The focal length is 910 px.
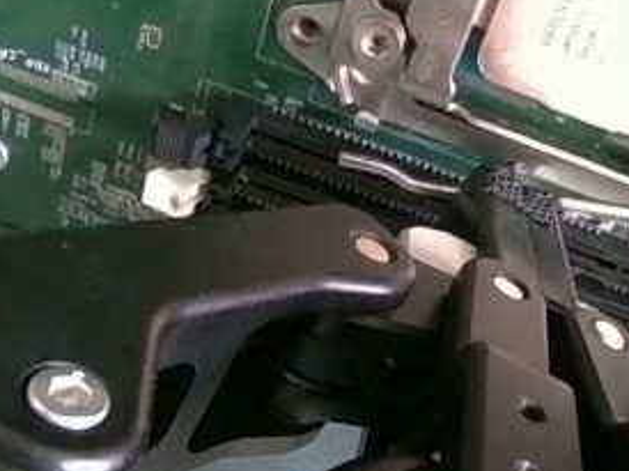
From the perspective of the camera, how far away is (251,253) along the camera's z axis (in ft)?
0.34

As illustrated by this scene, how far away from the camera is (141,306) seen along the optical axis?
88 mm

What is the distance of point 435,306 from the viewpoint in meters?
0.12

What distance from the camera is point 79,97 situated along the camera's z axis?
0.573ft

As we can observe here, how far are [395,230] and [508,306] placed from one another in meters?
0.06

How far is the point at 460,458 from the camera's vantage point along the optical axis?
0.08 metres

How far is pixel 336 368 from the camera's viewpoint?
0.362ft

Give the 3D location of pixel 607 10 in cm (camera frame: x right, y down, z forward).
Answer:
(4.4, -3.4, 13.4)

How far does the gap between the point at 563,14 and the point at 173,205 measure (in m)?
0.07

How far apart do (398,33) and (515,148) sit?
0.03 meters

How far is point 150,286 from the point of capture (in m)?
0.09

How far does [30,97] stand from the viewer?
177 mm

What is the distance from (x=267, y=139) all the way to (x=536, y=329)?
0.07m

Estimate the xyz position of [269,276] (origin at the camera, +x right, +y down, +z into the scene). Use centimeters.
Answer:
(-0.5, 0.5, 10.0)

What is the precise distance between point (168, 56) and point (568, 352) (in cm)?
9.0

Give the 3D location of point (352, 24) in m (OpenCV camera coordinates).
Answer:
(0.006, -0.034, 0.148)

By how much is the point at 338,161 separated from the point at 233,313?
7.3 cm

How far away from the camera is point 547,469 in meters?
0.08
